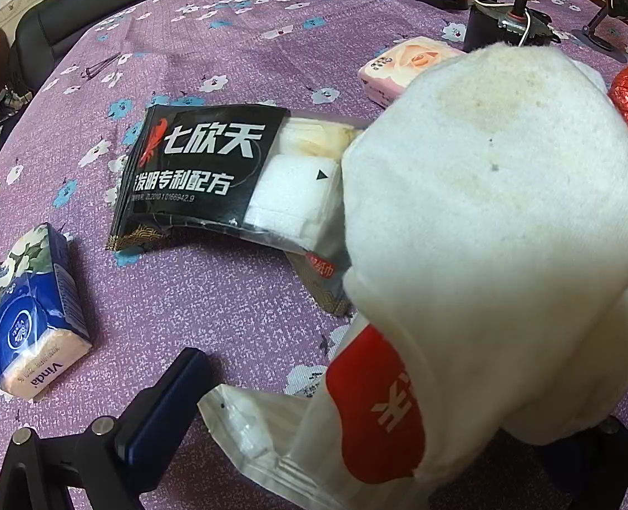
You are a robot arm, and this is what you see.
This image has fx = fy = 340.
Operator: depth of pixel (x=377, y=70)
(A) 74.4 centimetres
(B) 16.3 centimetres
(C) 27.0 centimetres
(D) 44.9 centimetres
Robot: (B)
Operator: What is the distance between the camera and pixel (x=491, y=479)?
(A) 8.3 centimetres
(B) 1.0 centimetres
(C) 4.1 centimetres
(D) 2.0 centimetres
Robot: (A)
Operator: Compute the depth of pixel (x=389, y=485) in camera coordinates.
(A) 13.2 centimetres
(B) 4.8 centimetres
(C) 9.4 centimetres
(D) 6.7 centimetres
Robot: (D)
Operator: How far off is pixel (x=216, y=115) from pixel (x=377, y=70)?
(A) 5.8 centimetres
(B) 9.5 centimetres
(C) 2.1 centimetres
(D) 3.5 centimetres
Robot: (B)
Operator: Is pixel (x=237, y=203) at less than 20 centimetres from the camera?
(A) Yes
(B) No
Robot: (A)
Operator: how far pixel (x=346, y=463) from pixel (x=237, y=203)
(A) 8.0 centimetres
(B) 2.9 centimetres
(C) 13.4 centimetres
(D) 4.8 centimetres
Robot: (A)
